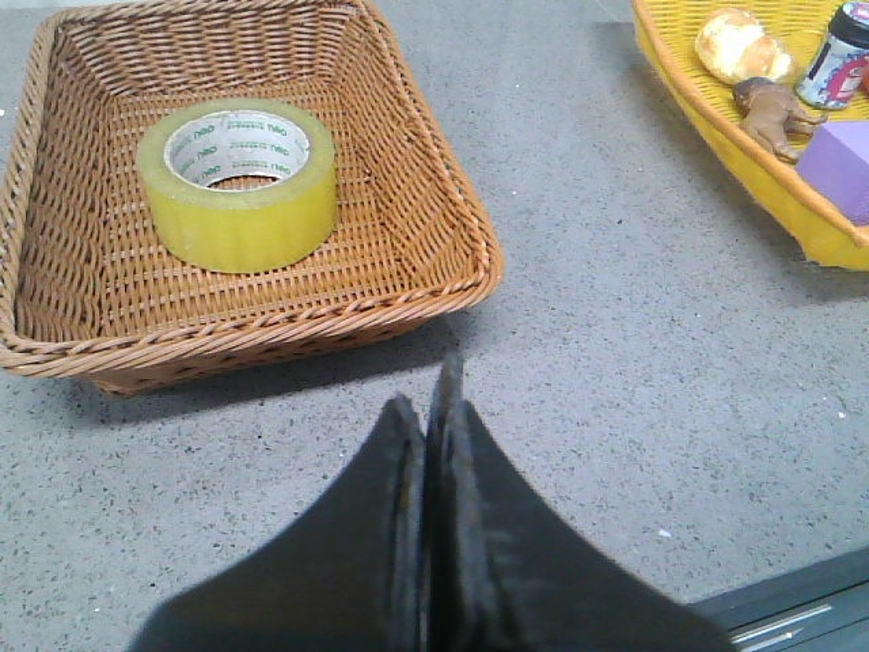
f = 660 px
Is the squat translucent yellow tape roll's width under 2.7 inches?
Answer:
No
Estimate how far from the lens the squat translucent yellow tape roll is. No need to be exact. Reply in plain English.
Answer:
It's roughly 14 inches from the lens.
